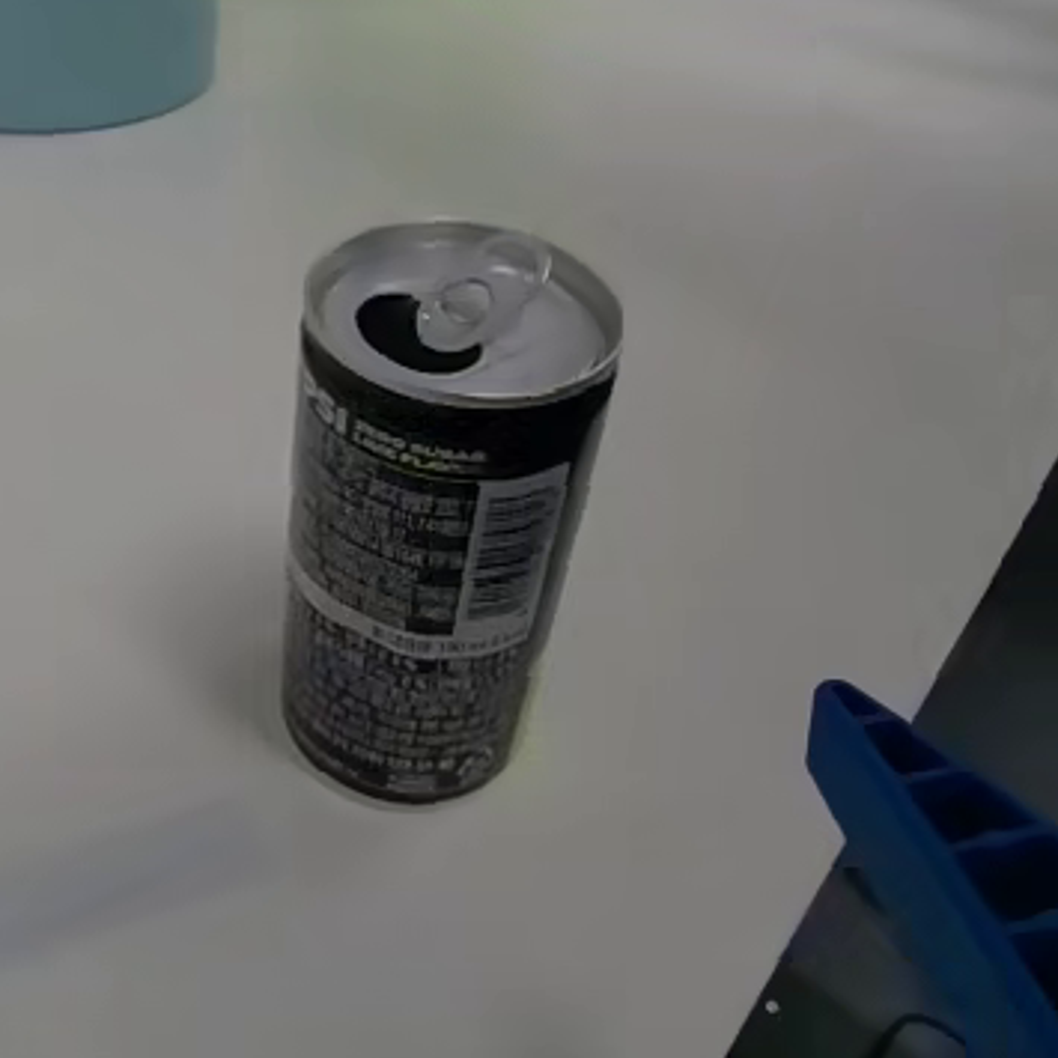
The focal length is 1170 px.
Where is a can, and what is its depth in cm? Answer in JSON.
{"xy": [442, 511], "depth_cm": 18.3}
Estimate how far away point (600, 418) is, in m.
0.187
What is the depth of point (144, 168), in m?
0.442
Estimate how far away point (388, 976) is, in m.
0.202
